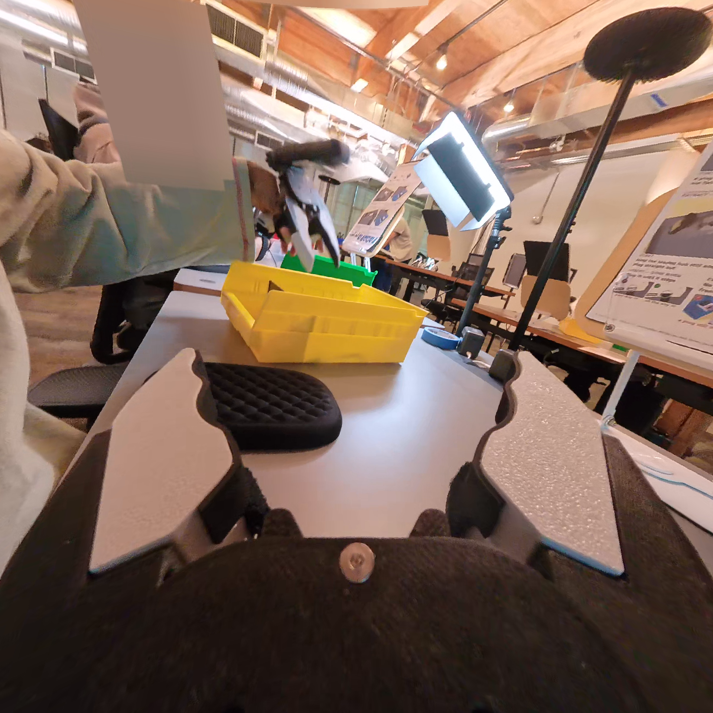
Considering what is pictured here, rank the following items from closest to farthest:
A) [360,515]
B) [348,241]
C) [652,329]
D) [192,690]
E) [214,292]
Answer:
[192,690], [360,515], [652,329], [214,292], [348,241]

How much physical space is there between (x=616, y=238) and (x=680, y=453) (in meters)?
3.212

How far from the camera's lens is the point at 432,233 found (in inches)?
115.39

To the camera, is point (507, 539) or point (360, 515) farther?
point (360, 515)

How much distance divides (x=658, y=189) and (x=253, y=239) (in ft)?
17.601

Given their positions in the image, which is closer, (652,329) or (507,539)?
(507,539)

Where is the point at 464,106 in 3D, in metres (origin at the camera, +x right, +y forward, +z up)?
(1.469, 4.073, 3.411)

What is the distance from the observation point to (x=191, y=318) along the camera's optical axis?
0.488 meters

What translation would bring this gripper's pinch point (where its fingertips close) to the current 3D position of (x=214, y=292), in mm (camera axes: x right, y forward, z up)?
(-308, 503, 131)

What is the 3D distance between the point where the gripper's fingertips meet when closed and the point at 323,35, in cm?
579.5

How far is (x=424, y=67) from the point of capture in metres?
4.158

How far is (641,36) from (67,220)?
6.364 ft

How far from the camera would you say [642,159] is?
3788 millimetres

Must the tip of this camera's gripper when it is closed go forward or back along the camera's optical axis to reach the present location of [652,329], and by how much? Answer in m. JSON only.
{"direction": "forward", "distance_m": 0.249}

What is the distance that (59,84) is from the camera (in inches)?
168.32

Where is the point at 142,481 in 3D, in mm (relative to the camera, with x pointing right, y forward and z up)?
(-47, 66, -28)

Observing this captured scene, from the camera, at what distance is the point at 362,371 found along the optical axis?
47.0 centimetres

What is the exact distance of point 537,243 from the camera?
1.775 meters

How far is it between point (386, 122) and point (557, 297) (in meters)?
4.120

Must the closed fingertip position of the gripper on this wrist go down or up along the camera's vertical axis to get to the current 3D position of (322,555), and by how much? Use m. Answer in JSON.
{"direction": "down", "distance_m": 0.042}

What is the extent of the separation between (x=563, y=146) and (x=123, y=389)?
5.270 m

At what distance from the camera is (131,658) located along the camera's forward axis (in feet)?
0.131

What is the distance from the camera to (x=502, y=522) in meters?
0.064

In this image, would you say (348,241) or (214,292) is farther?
(348,241)

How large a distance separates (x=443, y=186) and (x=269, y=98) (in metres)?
5.717

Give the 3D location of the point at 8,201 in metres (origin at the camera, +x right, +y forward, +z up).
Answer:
(-0.318, 0.274, 0.142)

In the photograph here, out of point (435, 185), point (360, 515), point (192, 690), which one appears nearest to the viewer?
point (192, 690)
